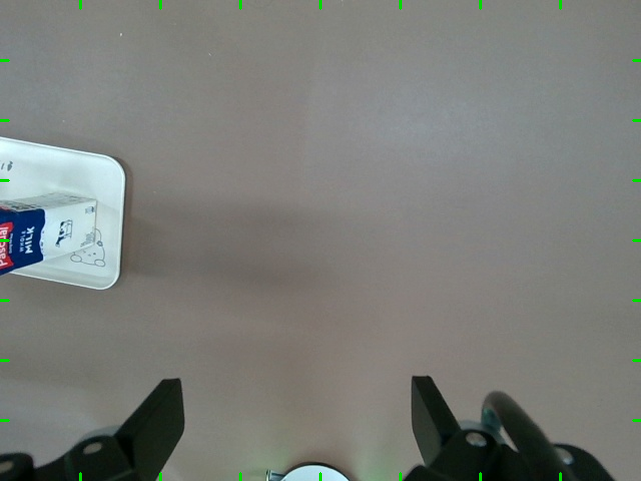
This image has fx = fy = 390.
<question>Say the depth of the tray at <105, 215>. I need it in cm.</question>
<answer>61.4 centimetres</answer>
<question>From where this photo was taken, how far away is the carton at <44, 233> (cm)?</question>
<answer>51.4 centimetres</answer>
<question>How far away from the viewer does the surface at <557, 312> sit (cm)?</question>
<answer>59.9 centimetres</answer>
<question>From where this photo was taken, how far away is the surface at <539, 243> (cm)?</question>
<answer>58.0 centimetres</answer>
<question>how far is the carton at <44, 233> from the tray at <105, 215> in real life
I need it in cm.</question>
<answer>10.7 centimetres</answer>
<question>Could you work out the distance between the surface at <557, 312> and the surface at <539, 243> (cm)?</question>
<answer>11.7 centimetres</answer>
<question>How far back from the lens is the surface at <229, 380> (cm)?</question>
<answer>66.5 centimetres</answer>
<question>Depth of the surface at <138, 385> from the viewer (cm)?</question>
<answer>68.0 centimetres</answer>
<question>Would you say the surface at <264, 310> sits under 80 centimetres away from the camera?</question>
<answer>Yes</answer>
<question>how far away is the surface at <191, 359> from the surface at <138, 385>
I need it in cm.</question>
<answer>11.5 centimetres</answer>
